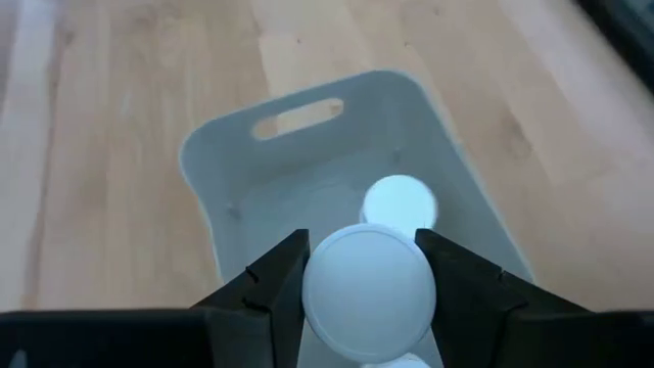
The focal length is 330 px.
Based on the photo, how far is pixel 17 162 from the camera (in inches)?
10.54

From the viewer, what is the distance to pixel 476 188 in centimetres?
16.2

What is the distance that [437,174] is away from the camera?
0.639ft

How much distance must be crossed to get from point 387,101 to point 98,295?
9.13 inches

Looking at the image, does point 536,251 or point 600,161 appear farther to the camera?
point 600,161

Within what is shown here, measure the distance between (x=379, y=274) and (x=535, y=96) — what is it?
10.25 inches

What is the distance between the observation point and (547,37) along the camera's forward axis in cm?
29.2

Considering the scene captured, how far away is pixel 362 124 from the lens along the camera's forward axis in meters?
0.223

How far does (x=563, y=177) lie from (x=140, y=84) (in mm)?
355

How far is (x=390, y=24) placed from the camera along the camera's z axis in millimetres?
307

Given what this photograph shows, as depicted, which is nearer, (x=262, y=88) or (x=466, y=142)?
(x=466, y=142)

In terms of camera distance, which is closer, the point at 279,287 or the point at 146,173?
the point at 279,287

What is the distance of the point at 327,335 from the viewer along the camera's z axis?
82 mm

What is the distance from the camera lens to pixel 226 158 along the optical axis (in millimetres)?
205

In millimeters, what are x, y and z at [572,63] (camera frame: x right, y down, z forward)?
(208, -104, 279)

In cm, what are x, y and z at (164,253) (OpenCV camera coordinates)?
(-11.7, 4.8, 23.3)

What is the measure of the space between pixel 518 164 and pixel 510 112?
4.6 cm

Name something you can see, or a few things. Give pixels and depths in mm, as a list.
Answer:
- basket [219,194]: 210 mm
- upright pill bottle [369,288]: 84 mm
